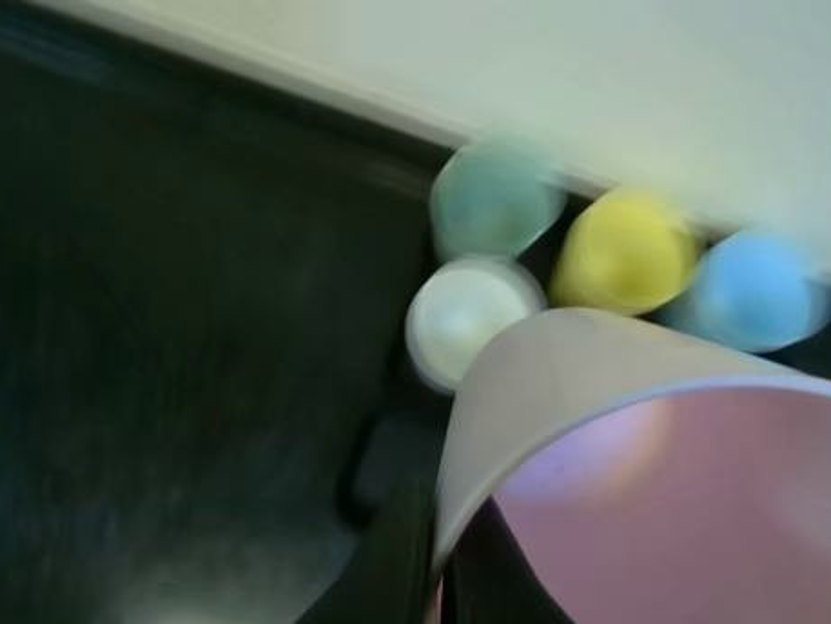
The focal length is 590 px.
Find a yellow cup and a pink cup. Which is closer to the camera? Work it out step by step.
Yellow cup: pixel (626, 263), depth ≈ 36.3 cm
Pink cup: pixel (748, 514), depth ≈ 12.5 cm
Comparison: 12.5 < 36.3
Closer to the camera: pink cup
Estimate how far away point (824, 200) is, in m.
0.377
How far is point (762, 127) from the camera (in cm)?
36.8
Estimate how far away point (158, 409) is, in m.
0.406
